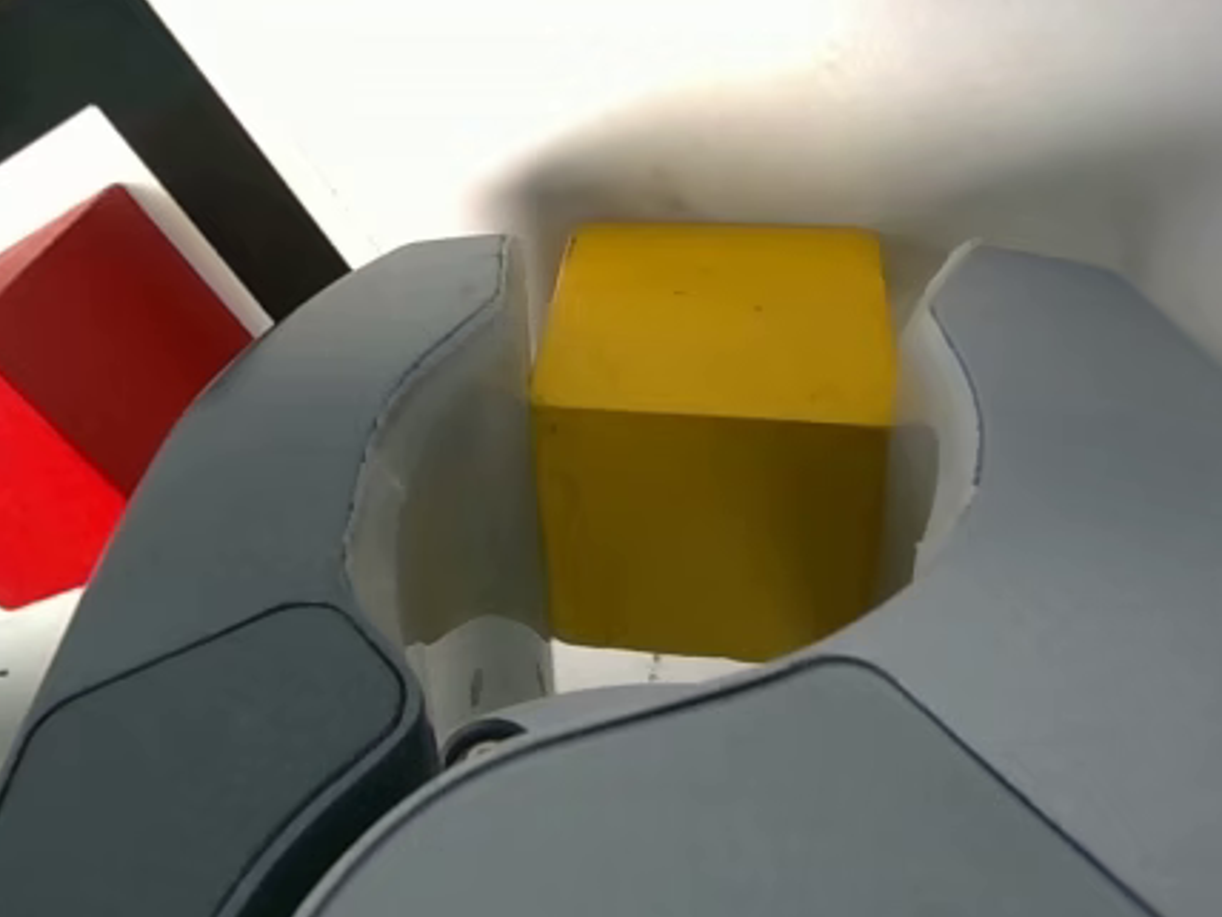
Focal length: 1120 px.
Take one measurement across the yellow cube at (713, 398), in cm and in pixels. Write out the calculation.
True span ≈ 5.4 cm
Opposite edges: (707, 654), (718, 223)
Apparent span = √((718 − 707)² + (654 − 223)²) = 431 px
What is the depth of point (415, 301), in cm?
10.6
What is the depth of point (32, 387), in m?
0.140
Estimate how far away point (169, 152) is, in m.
0.159
